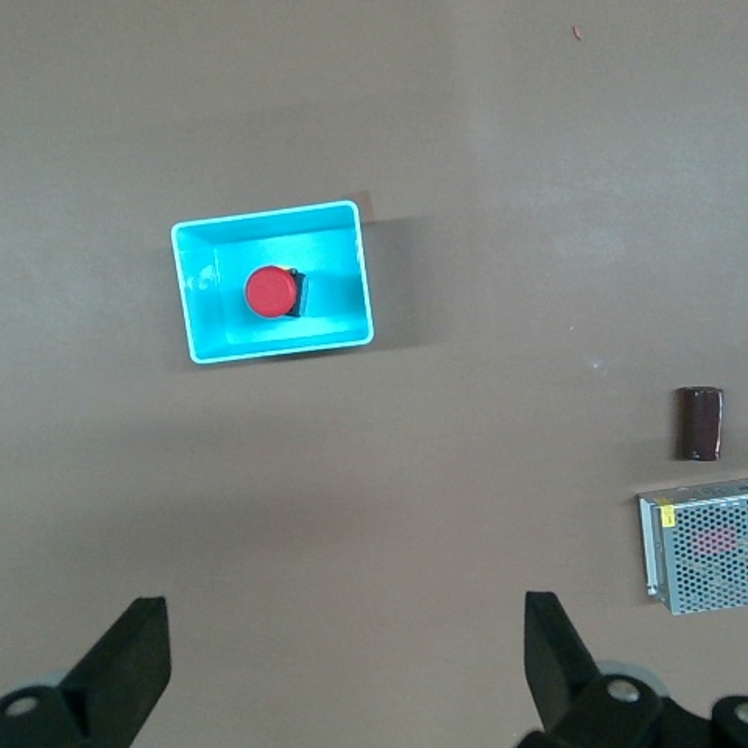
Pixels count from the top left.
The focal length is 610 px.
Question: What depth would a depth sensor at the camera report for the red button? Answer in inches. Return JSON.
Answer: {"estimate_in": 17.8}

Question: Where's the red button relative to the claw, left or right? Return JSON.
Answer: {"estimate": "left"}

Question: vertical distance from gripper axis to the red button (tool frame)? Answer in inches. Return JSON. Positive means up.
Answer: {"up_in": 4.1}

